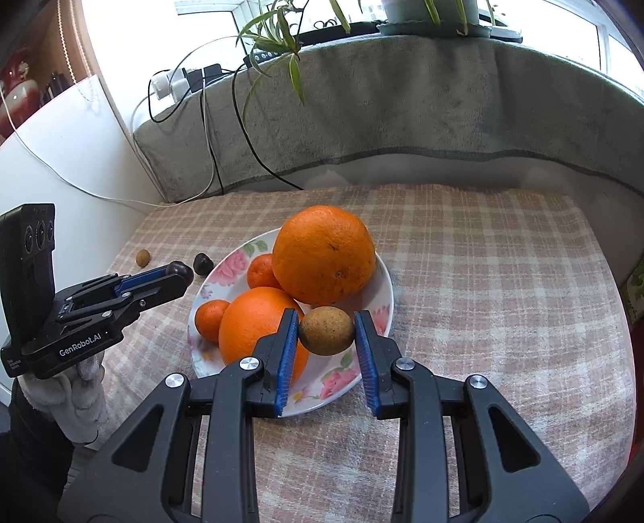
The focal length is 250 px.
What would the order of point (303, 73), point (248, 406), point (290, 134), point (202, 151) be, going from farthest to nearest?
1. point (202, 151)
2. point (290, 134)
3. point (303, 73)
4. point (248, 406)

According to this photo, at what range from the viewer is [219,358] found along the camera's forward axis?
7.11 inches

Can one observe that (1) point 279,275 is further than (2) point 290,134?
No

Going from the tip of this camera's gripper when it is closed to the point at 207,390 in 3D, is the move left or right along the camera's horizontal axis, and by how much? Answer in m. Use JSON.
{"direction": "left", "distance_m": 0.040}

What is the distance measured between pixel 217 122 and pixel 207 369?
34.9 centimetres

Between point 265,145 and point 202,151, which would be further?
point 202,151

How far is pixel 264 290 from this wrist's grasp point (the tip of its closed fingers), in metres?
0.058

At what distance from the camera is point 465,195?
0.269m

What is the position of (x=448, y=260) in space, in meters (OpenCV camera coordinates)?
(0.118, 0.005, 0.214)

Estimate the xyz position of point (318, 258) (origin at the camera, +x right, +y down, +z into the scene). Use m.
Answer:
(-0.003, 0.002, 0.150)

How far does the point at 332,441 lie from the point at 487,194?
1.027 feet

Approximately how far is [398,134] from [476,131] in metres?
0.102

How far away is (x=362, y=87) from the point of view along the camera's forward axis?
0.244 meters

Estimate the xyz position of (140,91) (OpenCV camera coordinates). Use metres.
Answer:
(-0.435, -0.386, 0.370)

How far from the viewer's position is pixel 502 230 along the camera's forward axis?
21.8 centimetres

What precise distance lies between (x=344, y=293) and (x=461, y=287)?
10.9 centimetres

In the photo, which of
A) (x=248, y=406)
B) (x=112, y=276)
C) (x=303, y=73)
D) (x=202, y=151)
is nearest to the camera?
(x=248, y=406)

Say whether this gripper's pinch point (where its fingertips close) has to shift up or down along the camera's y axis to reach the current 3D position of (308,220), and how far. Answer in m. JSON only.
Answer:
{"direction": "up", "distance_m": 0.058}

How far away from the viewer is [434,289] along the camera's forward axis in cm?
19.9

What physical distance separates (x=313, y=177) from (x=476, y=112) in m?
0.250

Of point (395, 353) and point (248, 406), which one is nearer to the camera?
point (248, 406)

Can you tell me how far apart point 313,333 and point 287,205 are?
0.838 feet

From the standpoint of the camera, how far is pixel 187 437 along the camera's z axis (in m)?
0.052

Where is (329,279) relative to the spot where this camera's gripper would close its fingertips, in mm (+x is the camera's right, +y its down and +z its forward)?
(3, -21, 27)

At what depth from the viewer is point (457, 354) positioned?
0.507 ft

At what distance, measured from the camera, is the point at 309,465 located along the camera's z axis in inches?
4.92

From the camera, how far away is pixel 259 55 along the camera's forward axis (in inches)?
10.03
